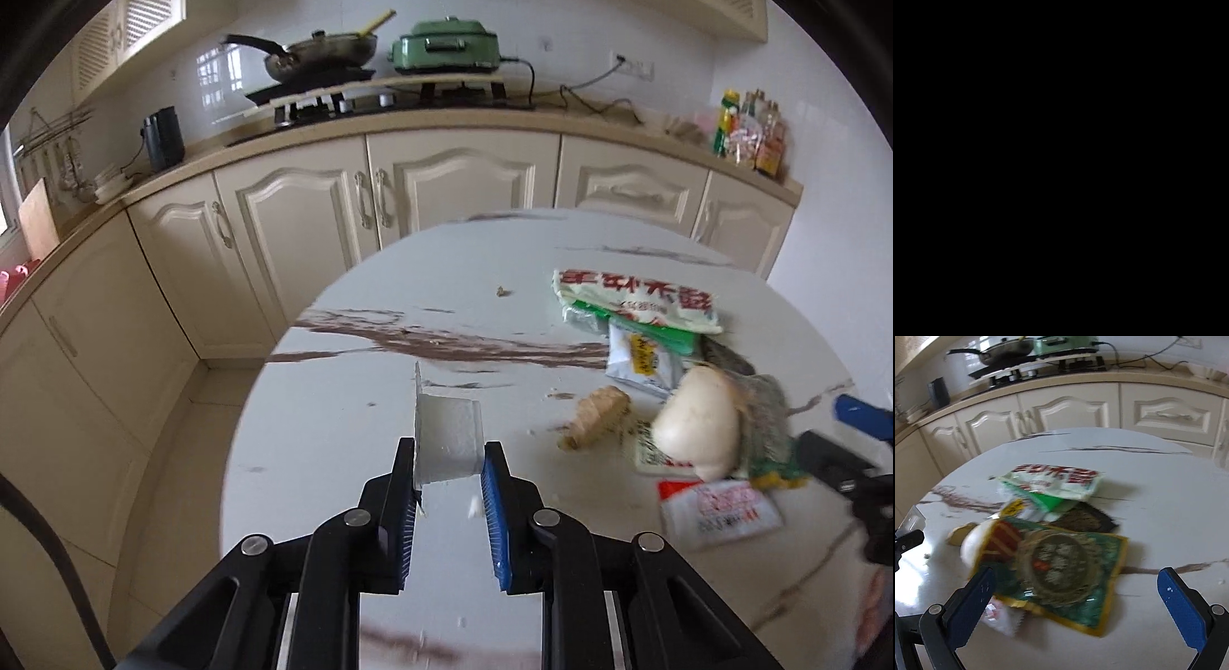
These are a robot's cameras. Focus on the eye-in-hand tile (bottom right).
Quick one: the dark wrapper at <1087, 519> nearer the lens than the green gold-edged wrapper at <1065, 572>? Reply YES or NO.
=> NO
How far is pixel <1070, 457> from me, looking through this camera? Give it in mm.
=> 303 mm
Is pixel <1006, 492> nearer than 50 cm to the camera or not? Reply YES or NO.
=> YES
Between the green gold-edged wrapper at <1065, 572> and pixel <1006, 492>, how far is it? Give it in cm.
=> 15.5 cm
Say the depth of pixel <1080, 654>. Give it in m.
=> 0.106 m
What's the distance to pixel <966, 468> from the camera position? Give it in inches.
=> 13.9 in
